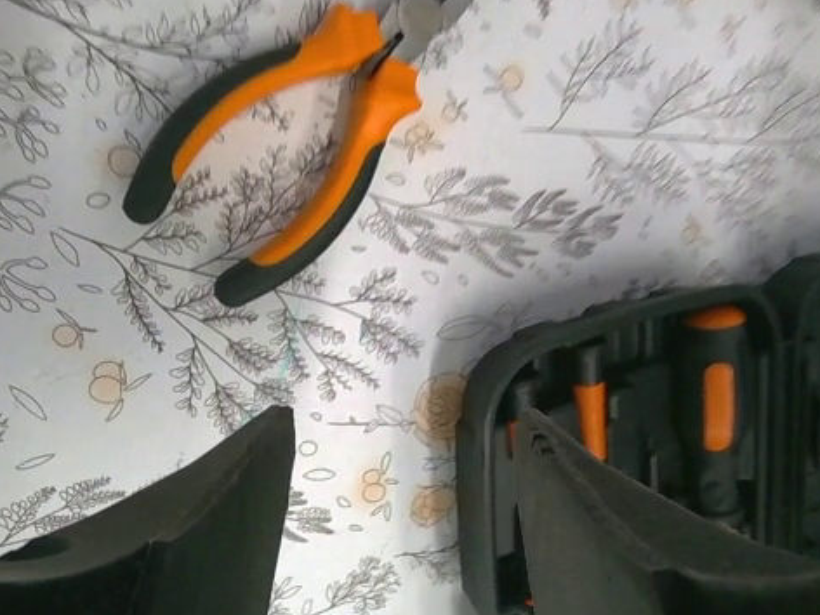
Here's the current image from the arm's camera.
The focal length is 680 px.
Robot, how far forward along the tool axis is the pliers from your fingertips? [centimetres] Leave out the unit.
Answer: 11
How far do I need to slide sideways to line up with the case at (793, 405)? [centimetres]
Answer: right: 17
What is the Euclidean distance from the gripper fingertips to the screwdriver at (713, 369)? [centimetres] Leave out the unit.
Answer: 17
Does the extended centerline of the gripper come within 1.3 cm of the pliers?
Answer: no
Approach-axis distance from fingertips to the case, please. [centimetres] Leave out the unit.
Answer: 8
